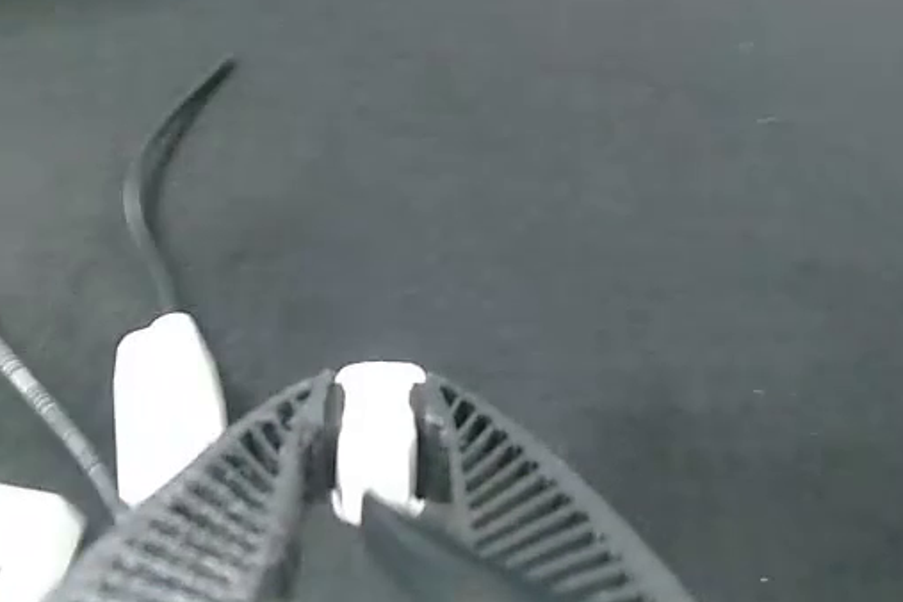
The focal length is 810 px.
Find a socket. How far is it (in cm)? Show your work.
Location: (168, 394)
Endpoints: (115, 410), (225, 403)
Size in pixels = √((225 - 115)² + (410 - 403)²) = 110 px
True size ≈ 2.7 cm
Distance = focal length × true size / size in pixels = 810 × 2.7 / 110 = 19.9 cm
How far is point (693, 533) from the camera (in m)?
0.20
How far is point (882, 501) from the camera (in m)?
0.20
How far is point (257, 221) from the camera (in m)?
0.25
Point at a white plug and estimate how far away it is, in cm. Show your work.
Location: (378, 415)
Endpoints: (338, 442), (418, 443)
Size in pixels = √((418 - 338)² + (443 - 442)²) = 80 px
True size ≈ 1.2 cm
Distance = focal length × true size / size in pixels = 810 × 1.2 / 80 = 12.2 cm
